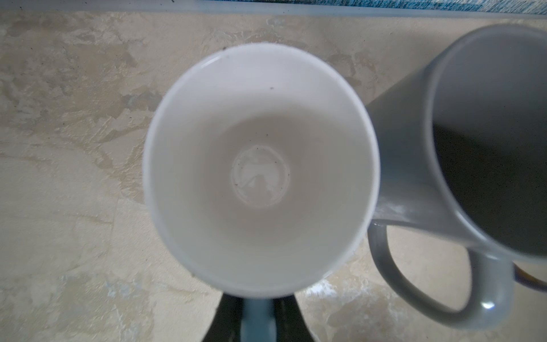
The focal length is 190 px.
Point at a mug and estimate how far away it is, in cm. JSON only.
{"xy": [460, 120], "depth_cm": 10.5}
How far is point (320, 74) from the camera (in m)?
0.07
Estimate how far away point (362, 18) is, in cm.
20.0
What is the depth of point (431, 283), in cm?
17.4
